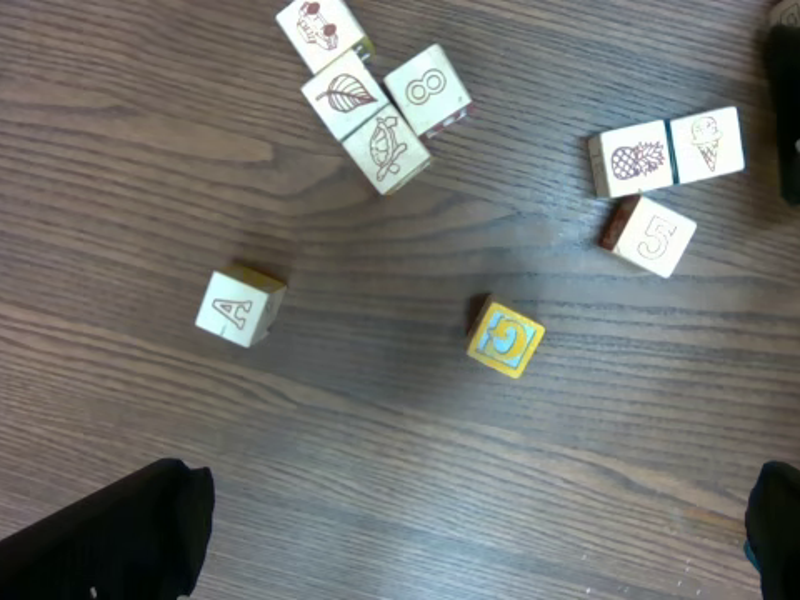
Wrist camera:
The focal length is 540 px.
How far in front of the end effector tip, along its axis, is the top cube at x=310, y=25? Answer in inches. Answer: 7.9
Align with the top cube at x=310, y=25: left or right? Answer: left
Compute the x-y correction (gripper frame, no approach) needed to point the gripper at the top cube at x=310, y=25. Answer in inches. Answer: left 2.6 / up 3.0
